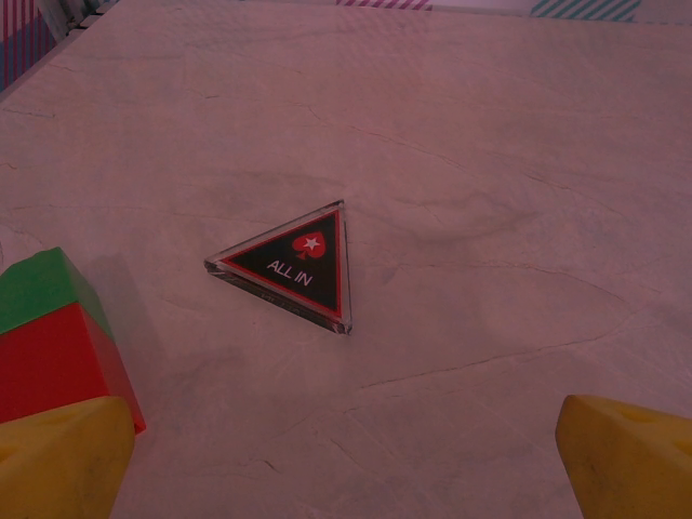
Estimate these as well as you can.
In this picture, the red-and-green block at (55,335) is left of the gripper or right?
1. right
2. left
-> 2
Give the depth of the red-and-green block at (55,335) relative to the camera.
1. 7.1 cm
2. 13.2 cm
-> 2
